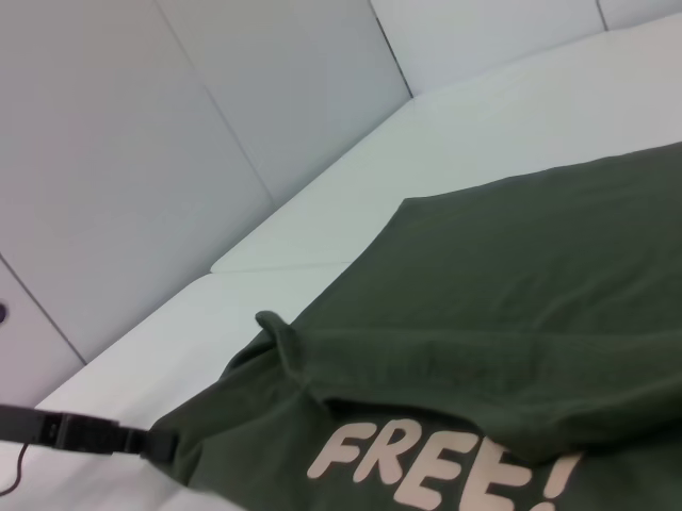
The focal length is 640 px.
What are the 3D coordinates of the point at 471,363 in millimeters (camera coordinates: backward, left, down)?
(-430, -83, 71)

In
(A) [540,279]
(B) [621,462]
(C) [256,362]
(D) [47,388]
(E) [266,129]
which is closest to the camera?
(B) [621,462]

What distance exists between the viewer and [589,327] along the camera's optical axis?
1.349ft

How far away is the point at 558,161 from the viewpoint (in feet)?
2.21

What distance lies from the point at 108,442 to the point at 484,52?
94.1cm

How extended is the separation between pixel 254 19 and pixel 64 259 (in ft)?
1.64

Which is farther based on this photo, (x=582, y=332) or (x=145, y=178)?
(x=145, y=178)

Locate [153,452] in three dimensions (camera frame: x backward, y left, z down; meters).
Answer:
(-0.523, 0.155, 0.158)

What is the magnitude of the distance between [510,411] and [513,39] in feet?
3.05

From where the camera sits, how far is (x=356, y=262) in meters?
0.71

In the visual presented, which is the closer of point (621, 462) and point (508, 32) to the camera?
point (621, 462)

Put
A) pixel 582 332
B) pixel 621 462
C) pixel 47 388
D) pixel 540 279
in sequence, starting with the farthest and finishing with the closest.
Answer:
pixel 47 388, pixel 540 279, pixel 582 332, pixel 621 462

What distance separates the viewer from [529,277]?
1.645 feet

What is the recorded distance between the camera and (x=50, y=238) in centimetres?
85.6

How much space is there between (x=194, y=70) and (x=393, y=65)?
17.61 inches

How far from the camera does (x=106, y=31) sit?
2.982 ft

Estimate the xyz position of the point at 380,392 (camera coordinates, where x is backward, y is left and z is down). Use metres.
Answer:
(-0.457, -0.024, 0.096)

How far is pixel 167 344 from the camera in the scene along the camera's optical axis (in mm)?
790

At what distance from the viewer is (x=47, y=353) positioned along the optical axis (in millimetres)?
848

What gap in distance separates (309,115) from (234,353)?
60.7 centimetres

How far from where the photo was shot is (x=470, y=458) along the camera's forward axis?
0.36 meters

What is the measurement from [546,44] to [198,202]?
2.075 ft
